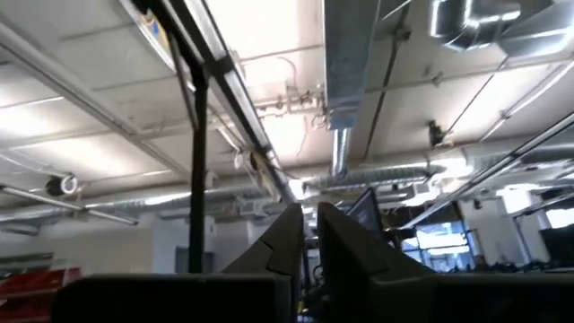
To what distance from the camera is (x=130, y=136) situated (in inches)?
108.24

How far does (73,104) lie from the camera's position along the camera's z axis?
96.58 inches

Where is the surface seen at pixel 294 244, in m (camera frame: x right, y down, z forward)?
(0.002, 0.020, 0.071)

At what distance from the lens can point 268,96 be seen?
8.921 ft

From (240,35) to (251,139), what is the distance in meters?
0.768

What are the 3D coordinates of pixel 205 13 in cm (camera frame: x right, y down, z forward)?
(-35.0, -65.7, 126.9)

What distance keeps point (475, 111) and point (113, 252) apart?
4.849m

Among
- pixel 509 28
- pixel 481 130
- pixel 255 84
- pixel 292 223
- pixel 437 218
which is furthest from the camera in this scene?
pixel 437 218

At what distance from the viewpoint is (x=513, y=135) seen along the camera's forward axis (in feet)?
11.751

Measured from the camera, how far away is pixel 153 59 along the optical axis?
2120 mm

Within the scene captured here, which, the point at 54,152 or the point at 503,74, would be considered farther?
the point at 54,152

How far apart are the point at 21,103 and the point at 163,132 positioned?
3.697 feet

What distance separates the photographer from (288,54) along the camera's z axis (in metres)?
2.310

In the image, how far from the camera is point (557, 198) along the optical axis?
435.6 centimetres

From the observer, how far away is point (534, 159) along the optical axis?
3520 mm

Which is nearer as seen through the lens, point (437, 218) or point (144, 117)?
point (144, 117)

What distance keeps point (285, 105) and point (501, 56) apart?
1908 millimetres

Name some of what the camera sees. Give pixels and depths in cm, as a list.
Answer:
- ceiling (289,135): 326.1 cm
